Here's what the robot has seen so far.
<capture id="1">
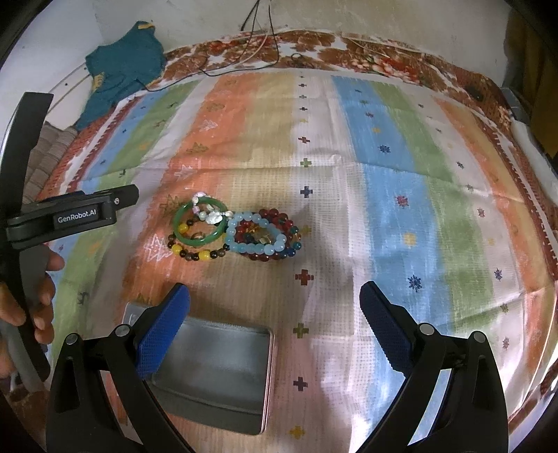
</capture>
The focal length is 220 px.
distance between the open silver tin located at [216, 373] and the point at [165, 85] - 32 inches
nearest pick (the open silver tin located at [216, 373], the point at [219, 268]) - The open silver tin located at [216, 373]
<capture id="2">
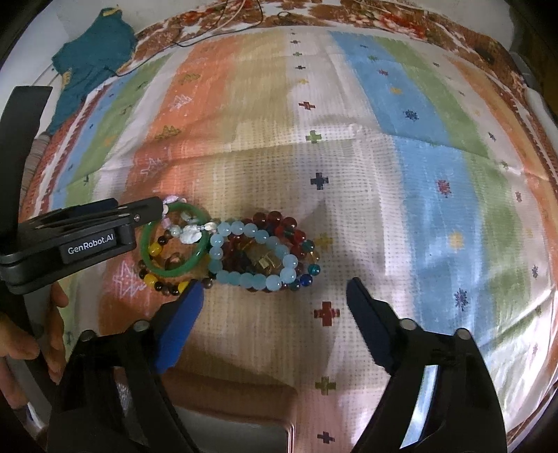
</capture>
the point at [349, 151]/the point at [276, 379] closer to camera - The point at [276, 379]
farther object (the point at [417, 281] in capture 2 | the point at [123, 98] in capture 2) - The point at [123, 98] in capture 2
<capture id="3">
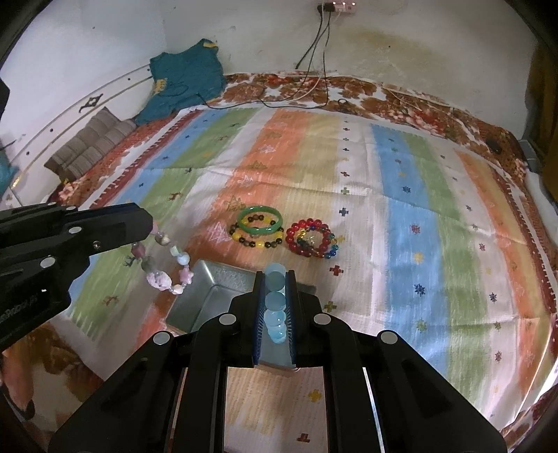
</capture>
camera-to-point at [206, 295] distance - 10 inches
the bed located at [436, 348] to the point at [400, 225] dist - 9 inches
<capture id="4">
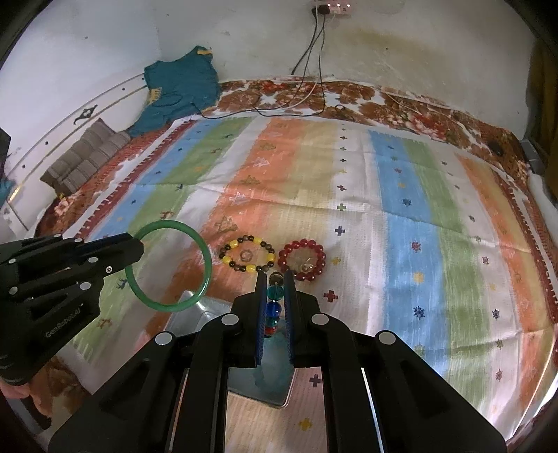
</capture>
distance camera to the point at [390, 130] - 24 inches
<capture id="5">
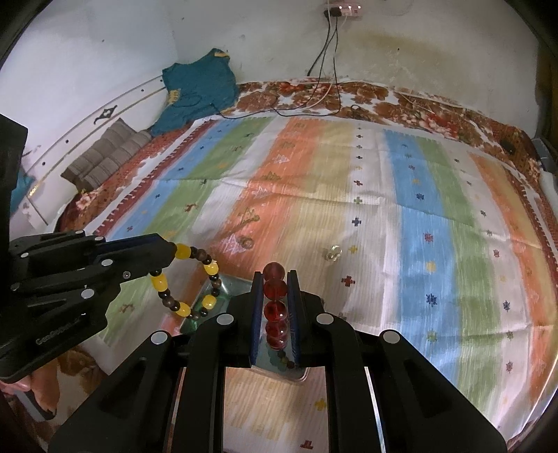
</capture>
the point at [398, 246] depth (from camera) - 12 inches
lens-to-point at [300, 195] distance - 16 inches
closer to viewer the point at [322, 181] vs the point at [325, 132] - The point at [322, 181]
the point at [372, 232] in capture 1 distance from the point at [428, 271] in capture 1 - 4 inches
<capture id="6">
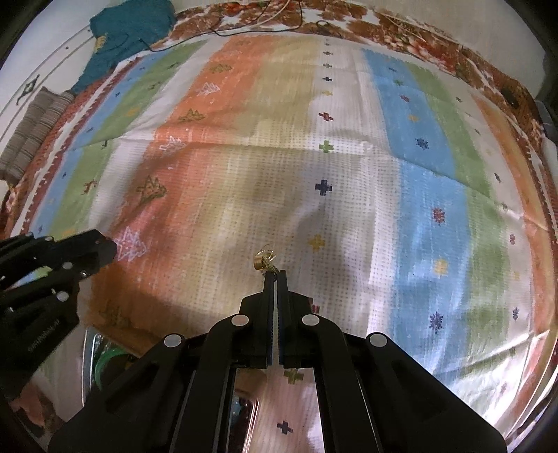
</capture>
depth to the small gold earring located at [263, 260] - 5 inches
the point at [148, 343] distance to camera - 6 inches
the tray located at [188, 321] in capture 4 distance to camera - 9 inches
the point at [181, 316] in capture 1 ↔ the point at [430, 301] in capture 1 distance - 10 inches
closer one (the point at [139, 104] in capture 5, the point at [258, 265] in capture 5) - The point at [258, 265] in capture 5
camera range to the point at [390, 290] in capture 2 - 6 inches
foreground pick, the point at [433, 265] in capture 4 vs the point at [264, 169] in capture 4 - The point at [433, 265] in capture 4
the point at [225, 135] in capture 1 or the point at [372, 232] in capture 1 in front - The point at [372, 232] in capture 1
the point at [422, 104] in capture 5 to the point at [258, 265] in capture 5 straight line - 36 inches
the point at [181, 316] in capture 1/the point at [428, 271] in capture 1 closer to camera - The point at [181, 316] in capture 1
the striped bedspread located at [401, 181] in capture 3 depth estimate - 16 inches
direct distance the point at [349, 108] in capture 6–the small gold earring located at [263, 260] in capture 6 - 10 inches
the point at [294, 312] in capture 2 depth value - 6 inches
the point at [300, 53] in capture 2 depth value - 11 inches
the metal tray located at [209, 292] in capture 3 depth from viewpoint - 10 inches
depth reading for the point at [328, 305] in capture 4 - 10 inches
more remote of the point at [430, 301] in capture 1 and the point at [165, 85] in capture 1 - The point at [165, 85] in capture 1
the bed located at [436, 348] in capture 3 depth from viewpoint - 8 inches
